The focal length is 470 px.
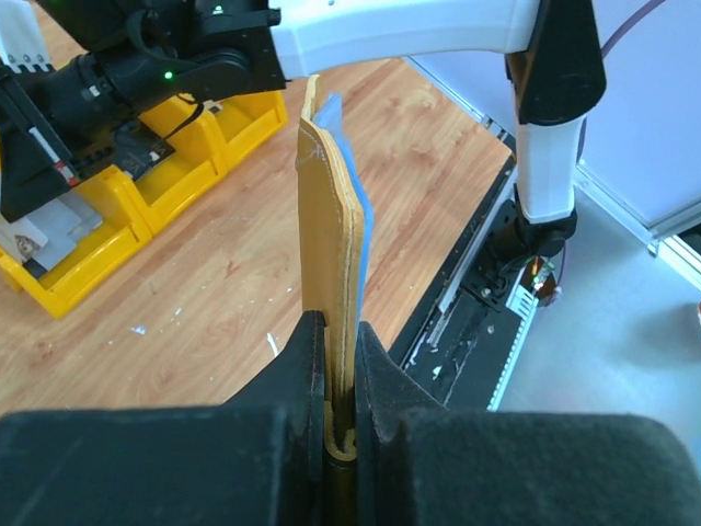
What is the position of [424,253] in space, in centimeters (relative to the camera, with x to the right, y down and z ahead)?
(10.1, -1.3, 65.2)

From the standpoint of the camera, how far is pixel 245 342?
1.658 ft

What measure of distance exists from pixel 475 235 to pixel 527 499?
701 millimetres

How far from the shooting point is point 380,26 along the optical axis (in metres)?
0.323

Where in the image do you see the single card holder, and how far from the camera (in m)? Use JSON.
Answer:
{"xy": [331, 242], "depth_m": 0.109}

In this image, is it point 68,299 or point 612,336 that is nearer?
point 68,299

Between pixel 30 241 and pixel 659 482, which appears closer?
pixel 659 482

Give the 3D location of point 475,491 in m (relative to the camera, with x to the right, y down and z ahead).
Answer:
(0.008, 0.015, 0.031)

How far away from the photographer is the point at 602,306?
75.0 centimetres

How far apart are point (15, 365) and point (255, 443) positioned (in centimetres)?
48.5

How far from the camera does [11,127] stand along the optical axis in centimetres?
35.9

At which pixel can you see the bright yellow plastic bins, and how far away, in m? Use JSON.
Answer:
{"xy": [92, 273], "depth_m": 0.439}

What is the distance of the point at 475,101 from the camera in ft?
2.911

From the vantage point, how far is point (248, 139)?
0.567 metres

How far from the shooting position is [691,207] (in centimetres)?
81.7

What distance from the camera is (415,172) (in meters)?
0.711

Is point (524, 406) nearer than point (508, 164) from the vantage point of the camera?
Yes

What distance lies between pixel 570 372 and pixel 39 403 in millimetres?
638

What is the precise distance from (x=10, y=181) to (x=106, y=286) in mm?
132
